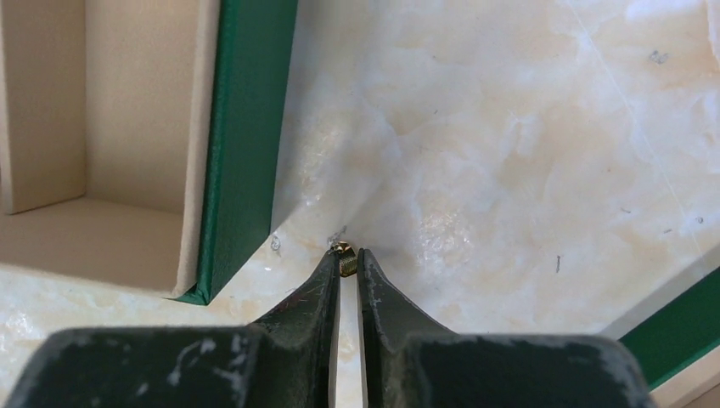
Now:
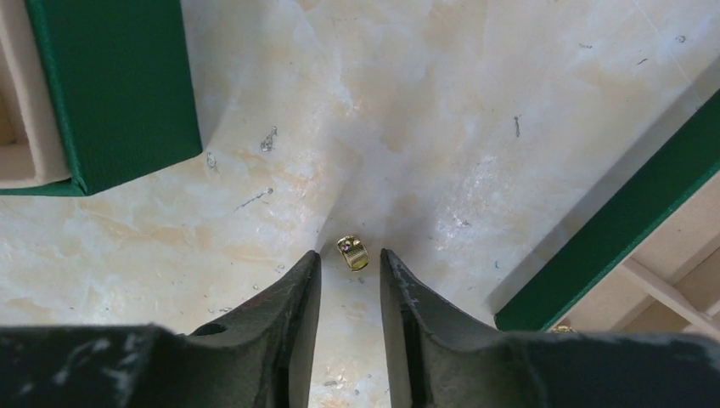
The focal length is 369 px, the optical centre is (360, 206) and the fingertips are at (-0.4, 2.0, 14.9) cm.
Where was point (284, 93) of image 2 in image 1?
[359, 199]
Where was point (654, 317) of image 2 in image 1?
out of view
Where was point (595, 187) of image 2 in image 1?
[613, 324]
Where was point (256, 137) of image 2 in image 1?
[325, 231]
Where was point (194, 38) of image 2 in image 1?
[288, 137]
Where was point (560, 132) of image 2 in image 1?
[593, 274]
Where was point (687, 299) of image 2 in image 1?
out of view
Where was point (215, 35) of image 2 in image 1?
[309, 136]
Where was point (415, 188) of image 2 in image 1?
[461, 300]
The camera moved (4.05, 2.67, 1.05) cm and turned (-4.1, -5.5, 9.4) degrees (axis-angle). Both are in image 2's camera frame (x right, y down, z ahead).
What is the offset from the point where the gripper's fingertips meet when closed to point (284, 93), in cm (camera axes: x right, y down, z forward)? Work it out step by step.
Same point in image 1: (359, 199)
Lens distortion: small
Corrected for the turn = (359, 199) rotated by (4.1, 5.5, -9.4) degrees = (391, 170)
Shift in x = 391 - 284 = 107 px
Pixels from centre = 391 - 360 = 31 px
Depth = (focal length * move right - pixels from centre * move ahead) / shift = (369 * 4.05 - 31 * 1.05) / 107 = (1494.45 - 32.55) / 107 = 1461.9 / 107 = 13.7 cm
Right of the camera = (x - centre x) * depth / focal length = (284 - 360) * 13.7 / 369 = -2.8 cm
Down from the camera = (y - centre y) * depth / focal length = (93 - 206) * 13.7 / 369 = -4.2 cm
Offset = (right, down, depth) - fingertips = (-2.8, -4.2, 13.7) - (-0.4, 2.0, 14.9) = (-2.4, -6.2, -1.2) cm
Between the fingers? no
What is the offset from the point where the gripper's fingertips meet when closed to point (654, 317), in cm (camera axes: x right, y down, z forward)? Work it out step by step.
Same point in image 1: out of view, so can't triangulate
Depth: about 14.0 cm
Right of the camera: about 11.3 cm
Down from the camera: about 4.3 cm
Offset = (right, down, depth) - fingertips = (11.3, 4.3, 14.0) - (-0.4, 2.0, 14.9) = (11.7, 2.3, -0.9) cm
Between the fingers? no
